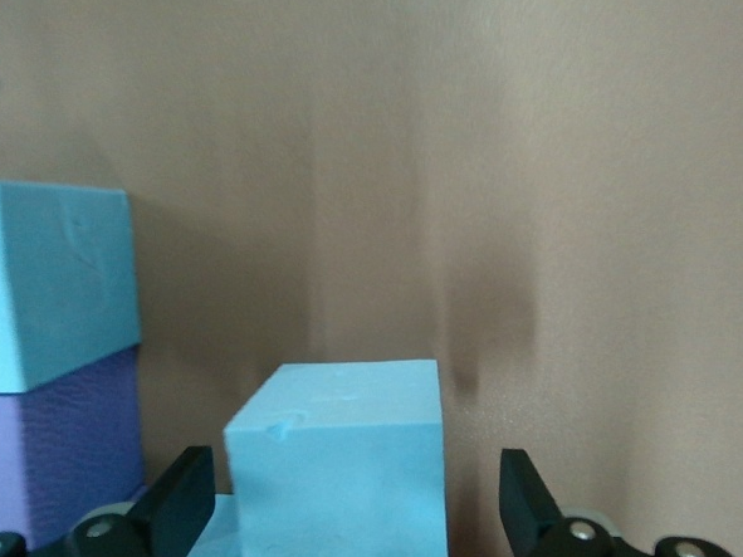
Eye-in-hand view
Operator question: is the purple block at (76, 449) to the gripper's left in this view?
yes

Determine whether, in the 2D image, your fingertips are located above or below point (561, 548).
above

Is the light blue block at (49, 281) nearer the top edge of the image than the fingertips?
yes

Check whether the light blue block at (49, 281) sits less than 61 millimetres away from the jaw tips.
no

